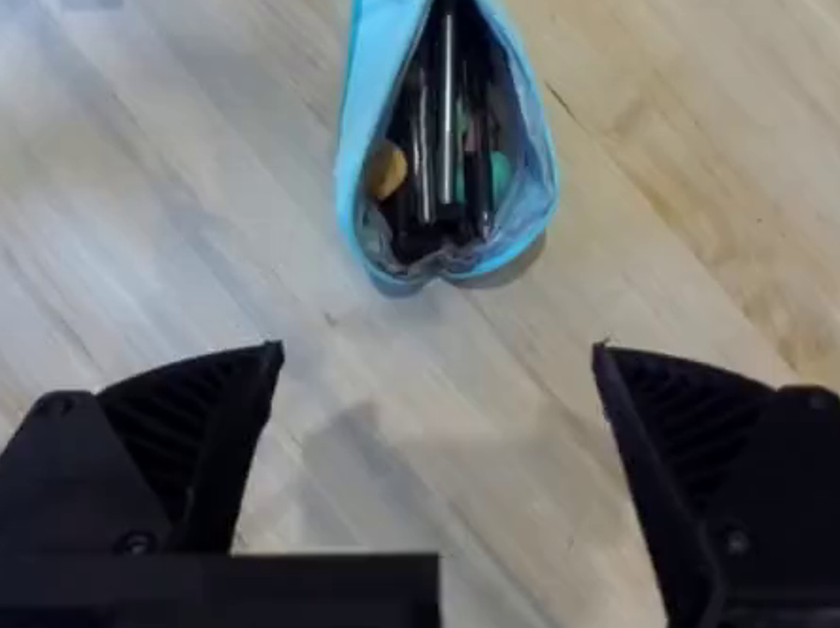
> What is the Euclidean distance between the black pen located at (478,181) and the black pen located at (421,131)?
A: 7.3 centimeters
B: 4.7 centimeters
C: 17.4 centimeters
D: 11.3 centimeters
B
